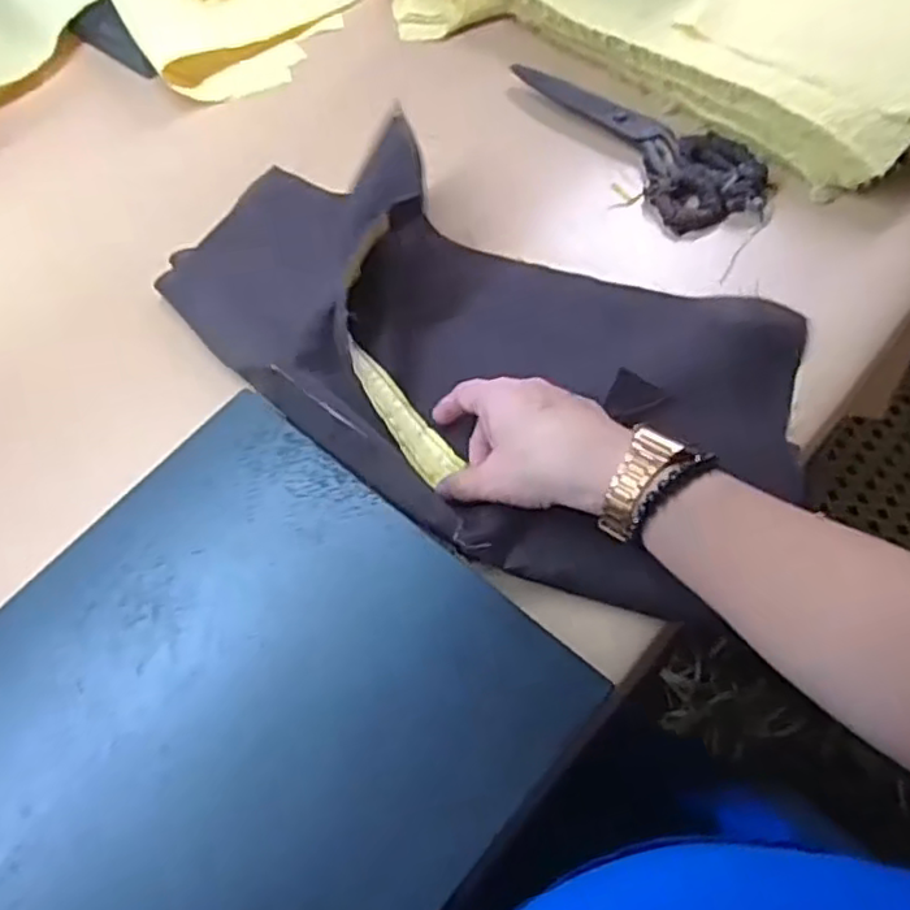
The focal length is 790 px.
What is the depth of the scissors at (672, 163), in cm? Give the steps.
Edges: (515, 75), (765, 165)
Actual size across the line of sight ≈ 20.5 cm
Size in the image = √((765 − 515)² + (165 − 75)²) = 266 px
Distance from the camera = focal length × actual size / size in the image = 790 × 20.5 / 266 = 60.9 cm
